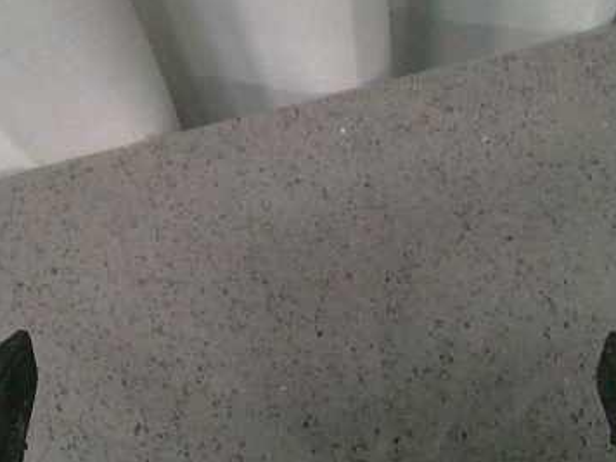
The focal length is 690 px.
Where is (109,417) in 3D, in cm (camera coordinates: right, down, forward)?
(-7.9, 7.4, 27.2)

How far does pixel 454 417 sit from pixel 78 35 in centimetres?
20.4

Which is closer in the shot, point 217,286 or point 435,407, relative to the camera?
point 435,407

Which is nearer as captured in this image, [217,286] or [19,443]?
[19,443]

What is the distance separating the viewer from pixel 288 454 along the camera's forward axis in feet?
0.849

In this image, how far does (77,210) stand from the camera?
1.028 feet

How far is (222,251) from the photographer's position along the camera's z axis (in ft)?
0.973

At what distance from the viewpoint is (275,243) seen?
0.971ft

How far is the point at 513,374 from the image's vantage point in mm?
263

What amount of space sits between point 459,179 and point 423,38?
12.5cm

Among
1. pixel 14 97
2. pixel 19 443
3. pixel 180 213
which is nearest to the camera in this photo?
pixel 19 443

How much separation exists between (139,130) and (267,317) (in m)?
0.114

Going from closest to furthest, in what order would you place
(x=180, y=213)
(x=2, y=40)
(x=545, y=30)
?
1. (x=2, y=40)
2. (x=180, y=213)
3. (x=545, y=30)

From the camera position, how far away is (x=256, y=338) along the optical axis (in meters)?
0.279

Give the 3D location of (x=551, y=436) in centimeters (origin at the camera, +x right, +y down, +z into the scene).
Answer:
(8.5, 7.2, 25.2)

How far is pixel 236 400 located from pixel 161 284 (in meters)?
0.060

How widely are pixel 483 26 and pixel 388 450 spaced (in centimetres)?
21.8

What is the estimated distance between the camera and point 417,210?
0.968 ft

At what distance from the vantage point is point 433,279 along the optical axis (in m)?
0.281

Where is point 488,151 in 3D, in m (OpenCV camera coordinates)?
(0.077, -0.035, 0.303)

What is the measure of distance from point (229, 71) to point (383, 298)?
144mm

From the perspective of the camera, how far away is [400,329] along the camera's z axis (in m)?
0.274
